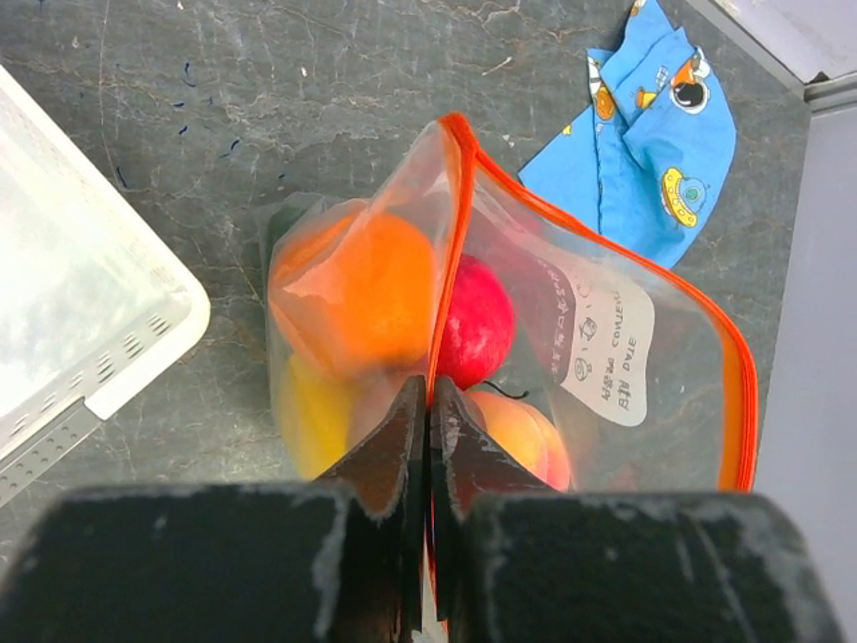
Question: In the direction the gripper is pointing, how far off is the white basket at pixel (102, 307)? Reply in plain English.
Answer: Roughly 4.0 in.

Question: If I wanted my jaws lined up with the white basket, how far would I slide sideways? Reply in plain English.
Answer: Estimate: 6.9 in to the left.

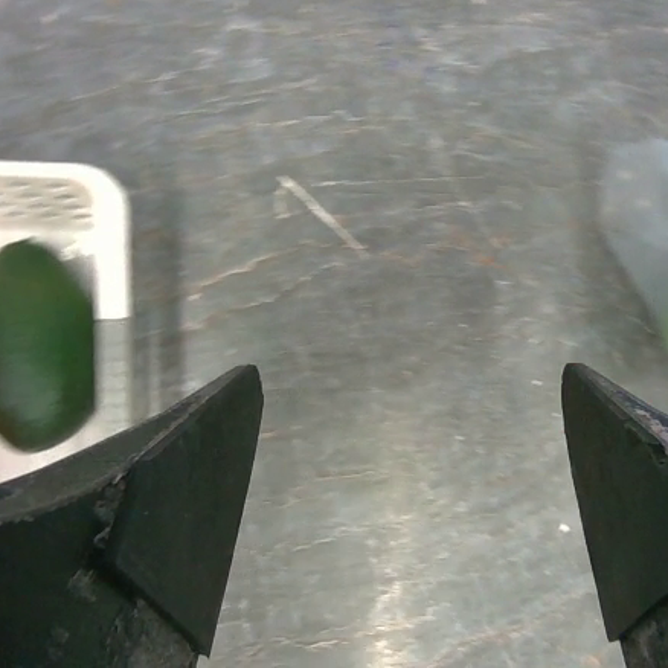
Question: In the direction the gripper is pointing, how far off is the dark green avocado-shaped fruit? Reply in plain English.
Answer: Roughly 2.6 in.

Question: If I wanted my jaws lined up with the dark green avocado-shaped fruit, how far would I slide sideways? Reply in plain English.
Answer: Estimate: 6.5 in to the left.

